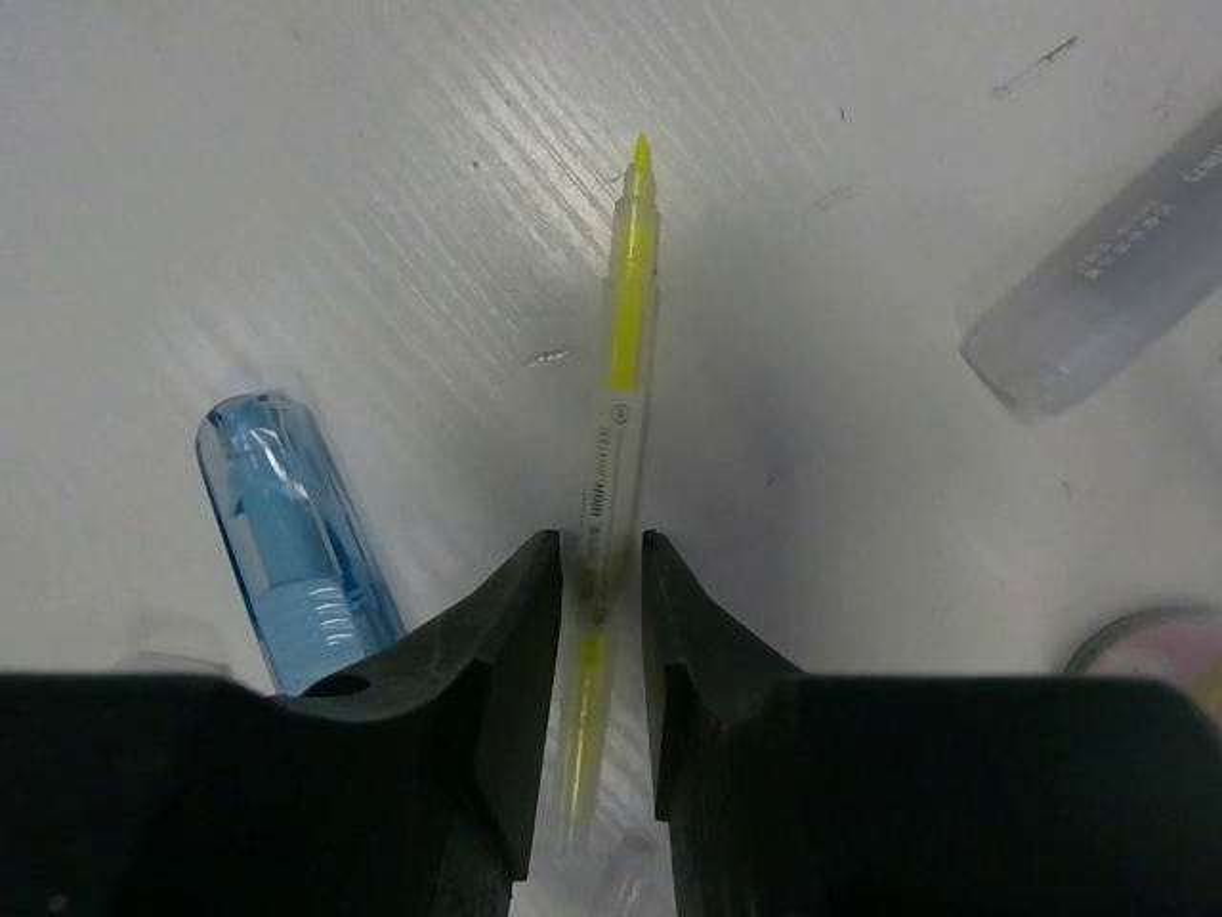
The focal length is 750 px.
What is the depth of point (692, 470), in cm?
14.7
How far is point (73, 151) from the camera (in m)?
0.14
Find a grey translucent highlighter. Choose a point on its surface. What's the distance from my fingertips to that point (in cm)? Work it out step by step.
Where the fingertips would meet: pixel (598, 549), depth ≈ 14.9 cm
Grey translucent highlighter: pixel (1119, 268), depth ≈ 12.9 cm
Ahead = object depth - fingertip depth = 12.9 - 14.9 = -2.0 cm
Right of the fingertips ≈ 9.1 cm
Down from the fingertips ≈ -5.1 cm
Straight-line distance = √(ahead² + right² + down²) = √((-2.0)² + 9.1² + (-5.1)²) = 10.6 cm
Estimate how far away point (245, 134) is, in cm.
13.6
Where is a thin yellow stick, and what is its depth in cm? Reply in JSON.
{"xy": [621, 344], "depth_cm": 14.2}
